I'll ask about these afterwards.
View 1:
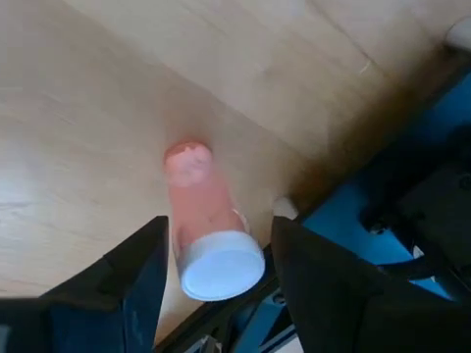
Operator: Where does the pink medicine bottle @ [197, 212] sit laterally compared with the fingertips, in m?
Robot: 0.009 m to the left
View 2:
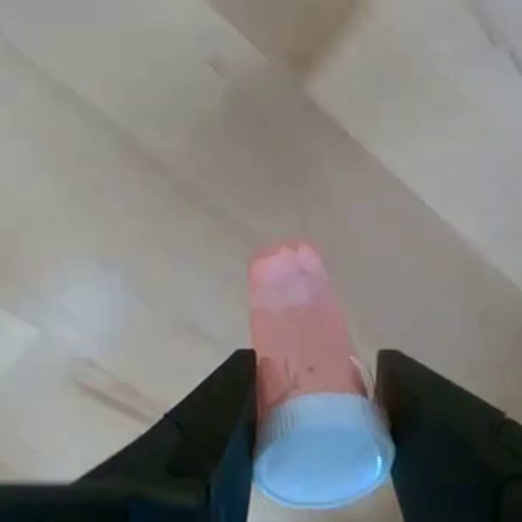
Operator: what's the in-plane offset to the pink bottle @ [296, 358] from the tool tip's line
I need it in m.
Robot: 0.005 m to the left, 0.007 m up
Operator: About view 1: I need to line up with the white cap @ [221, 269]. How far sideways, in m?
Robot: 0.003 m to the left
